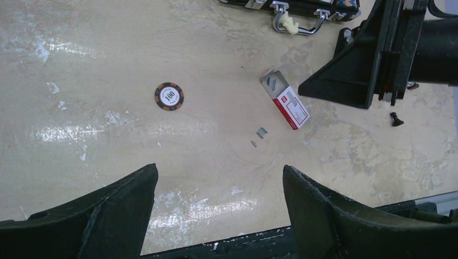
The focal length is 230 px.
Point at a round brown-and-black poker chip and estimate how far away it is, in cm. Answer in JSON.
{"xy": [169, 95], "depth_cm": 32.4}
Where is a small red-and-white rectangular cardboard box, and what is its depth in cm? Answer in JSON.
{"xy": [278, 89], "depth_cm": 39.0}
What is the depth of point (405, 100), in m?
0.563
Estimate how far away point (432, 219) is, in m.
0.494
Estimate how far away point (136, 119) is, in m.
0.305
